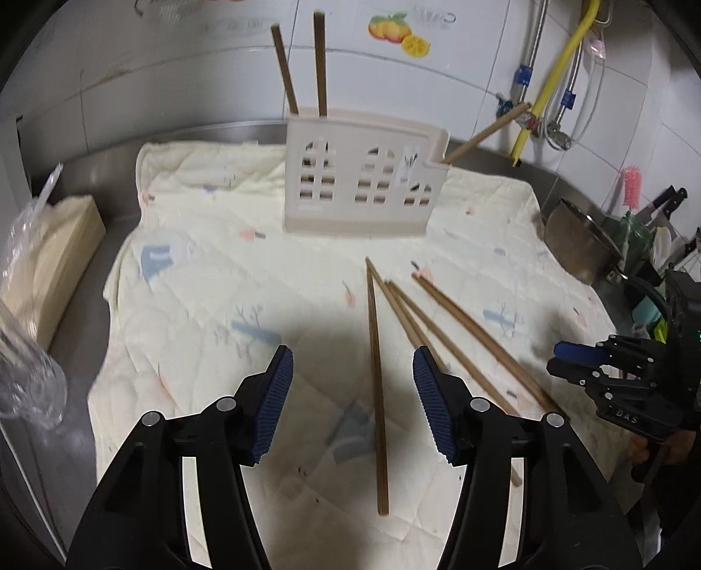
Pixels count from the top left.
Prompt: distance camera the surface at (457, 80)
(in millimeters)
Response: 325 millimeters

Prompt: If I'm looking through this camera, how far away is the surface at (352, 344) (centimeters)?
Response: 22.6 centimeters

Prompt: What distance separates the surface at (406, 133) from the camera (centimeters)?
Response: 24.2 centimeters

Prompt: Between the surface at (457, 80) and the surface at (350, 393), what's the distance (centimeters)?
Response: 46.8 centimeters

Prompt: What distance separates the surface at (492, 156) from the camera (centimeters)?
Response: 42.5 centimeters

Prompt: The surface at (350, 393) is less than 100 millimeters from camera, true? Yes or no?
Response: no

